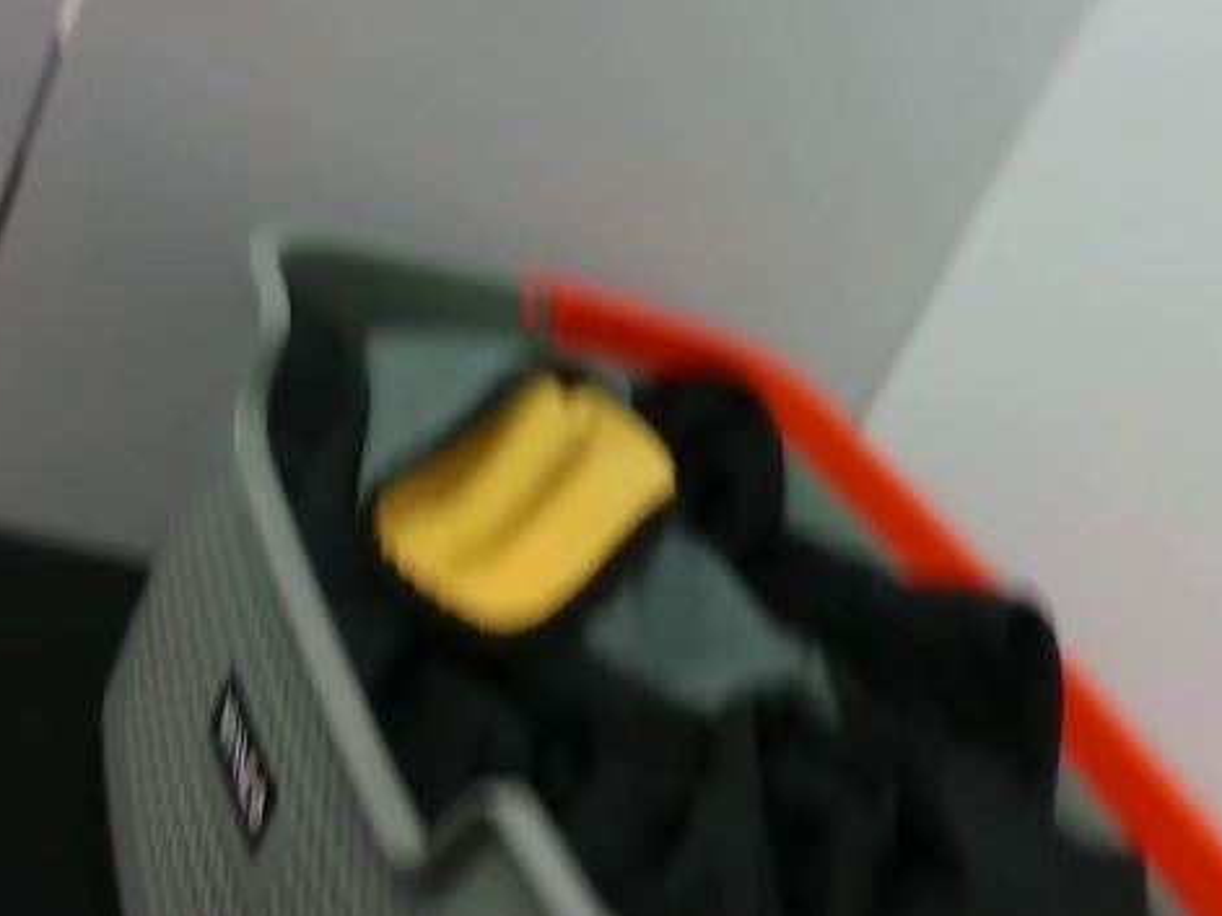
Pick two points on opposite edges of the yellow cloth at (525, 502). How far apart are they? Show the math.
Real size ≈ 6.1 cm
Opposite edges: (459, 436), (595, 572)
Size in pixels = sqrt((595 - 459)^2 + (572 - 436)^2) = 192 px
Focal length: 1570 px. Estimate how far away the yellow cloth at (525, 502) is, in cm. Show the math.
Distance from the camera = focal length * real size / size in pixels = 1570 * 6.1 / 192 = 49.9 cm
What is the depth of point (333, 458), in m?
0.492
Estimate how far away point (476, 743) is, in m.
0.426
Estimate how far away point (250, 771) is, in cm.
45.1
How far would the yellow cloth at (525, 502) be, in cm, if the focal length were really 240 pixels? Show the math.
Distance from the camera = focal length * real size / size in pixels = 240 * 6.1 / 192 = 7.6 cm
